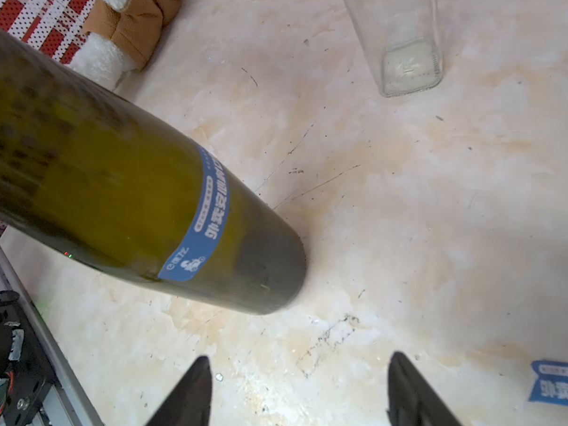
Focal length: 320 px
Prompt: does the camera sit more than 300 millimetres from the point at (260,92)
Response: Yep.

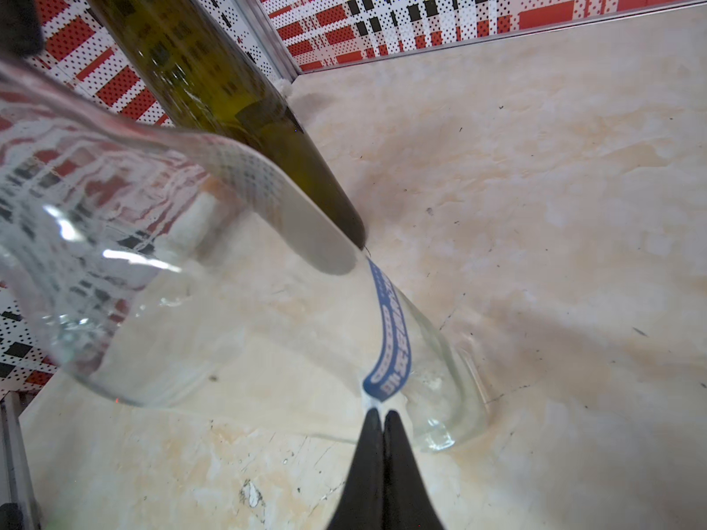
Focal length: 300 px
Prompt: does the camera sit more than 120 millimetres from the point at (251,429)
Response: Yep.

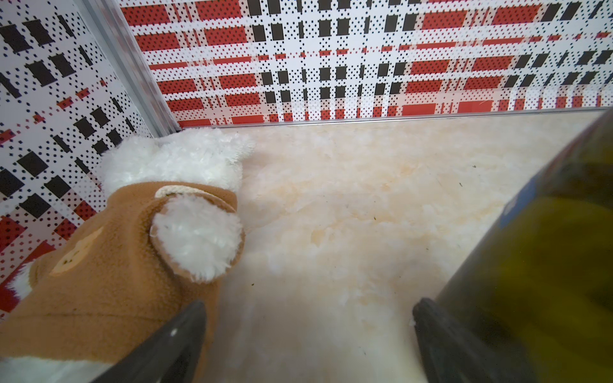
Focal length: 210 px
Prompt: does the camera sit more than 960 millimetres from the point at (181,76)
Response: Nope.

